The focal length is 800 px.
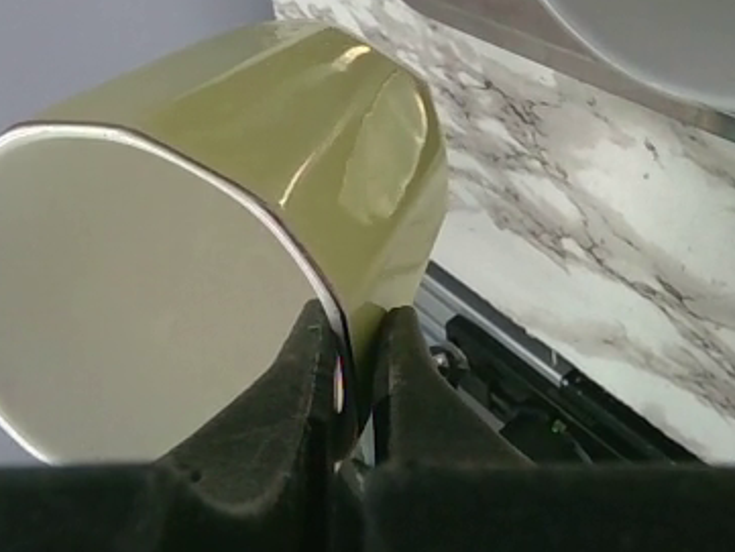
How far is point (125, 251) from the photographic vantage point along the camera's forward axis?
6.87 inches

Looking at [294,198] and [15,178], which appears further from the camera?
[15,178]

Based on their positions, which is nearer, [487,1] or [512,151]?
[487,1]

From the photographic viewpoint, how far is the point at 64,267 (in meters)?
0.167

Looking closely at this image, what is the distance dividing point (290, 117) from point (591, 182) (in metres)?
0.215

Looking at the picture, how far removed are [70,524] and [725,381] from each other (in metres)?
0.340

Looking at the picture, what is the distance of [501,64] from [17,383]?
0.763ft

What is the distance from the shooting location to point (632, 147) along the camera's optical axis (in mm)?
293

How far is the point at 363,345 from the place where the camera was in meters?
0.123

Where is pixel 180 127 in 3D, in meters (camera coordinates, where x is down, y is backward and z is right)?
(-0.024, -0.127, -0.030)

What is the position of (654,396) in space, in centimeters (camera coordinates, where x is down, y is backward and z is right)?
(5.8, -38.3, 13.9)

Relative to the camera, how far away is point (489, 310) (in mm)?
472

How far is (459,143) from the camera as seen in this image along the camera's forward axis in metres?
0.389

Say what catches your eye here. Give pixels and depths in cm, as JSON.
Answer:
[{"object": "mug", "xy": [153, 271], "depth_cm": 18.0}]

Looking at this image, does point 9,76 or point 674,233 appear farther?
point 9,76

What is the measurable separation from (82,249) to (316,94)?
61mm

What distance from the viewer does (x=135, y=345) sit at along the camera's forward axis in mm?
178

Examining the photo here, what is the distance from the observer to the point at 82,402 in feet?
0.559
